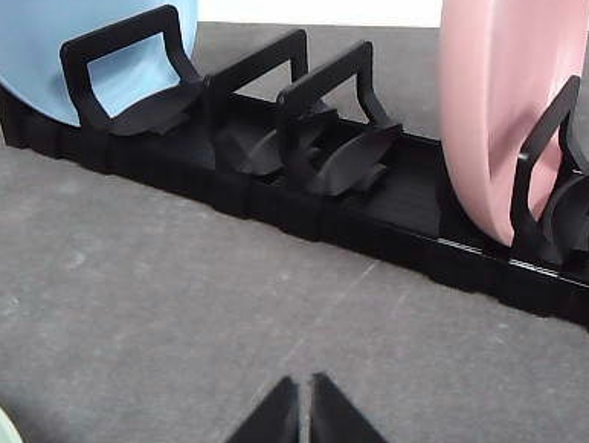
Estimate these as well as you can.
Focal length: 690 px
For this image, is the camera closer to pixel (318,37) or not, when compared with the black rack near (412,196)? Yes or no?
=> No
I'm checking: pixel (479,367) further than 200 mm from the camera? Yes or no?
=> Yes
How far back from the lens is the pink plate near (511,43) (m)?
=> Estimated at 0.363 m.
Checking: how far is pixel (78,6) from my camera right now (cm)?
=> Estimated at 46.8 cm.
